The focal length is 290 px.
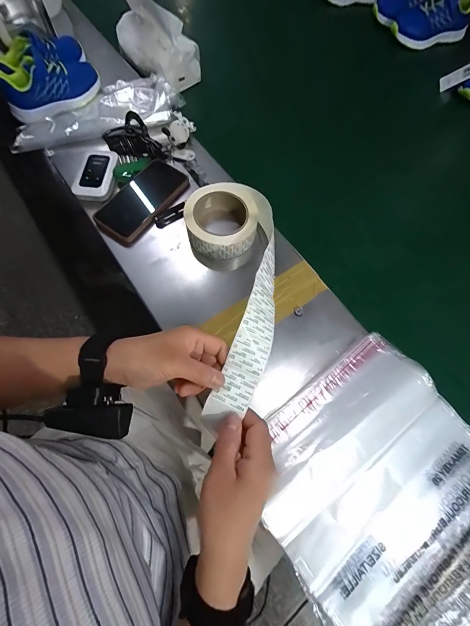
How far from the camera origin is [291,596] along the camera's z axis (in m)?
0.863

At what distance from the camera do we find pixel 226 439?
0.868ft

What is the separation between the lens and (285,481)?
323 mm

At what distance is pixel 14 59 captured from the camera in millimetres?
521

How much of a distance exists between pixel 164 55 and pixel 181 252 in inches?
17.27

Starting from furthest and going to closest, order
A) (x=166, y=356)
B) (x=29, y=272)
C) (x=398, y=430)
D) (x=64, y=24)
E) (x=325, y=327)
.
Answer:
(x=29, y=272) → (x=64, y=24) → (x=325, y=327) → (x=398, y=430) → (x=166, y=356)

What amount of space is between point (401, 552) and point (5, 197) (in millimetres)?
2064

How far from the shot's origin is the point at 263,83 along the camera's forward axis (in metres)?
0.858

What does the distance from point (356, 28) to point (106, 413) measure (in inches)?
42.58

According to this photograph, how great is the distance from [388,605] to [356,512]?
8.3 centimetres

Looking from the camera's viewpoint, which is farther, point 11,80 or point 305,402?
point 11,80

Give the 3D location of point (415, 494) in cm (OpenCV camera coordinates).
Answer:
(20.8, 20.9, 33.3)

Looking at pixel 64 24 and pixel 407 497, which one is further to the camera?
pixel 64 24

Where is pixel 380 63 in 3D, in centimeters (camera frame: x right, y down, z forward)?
(40.1, -68.6, 79.6)

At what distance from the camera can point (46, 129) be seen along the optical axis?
1.710 feet

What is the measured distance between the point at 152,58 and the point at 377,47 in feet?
2.012

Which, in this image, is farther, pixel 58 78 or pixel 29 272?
pixel 29 272

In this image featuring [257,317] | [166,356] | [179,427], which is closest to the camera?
[166,356]

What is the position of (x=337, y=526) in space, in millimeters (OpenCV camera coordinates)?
(113, 235, 319)

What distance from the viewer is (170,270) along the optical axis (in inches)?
17.63

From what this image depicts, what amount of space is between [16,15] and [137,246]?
55.6 centimetres

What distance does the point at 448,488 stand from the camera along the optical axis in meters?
0.335

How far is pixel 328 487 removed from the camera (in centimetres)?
33.2
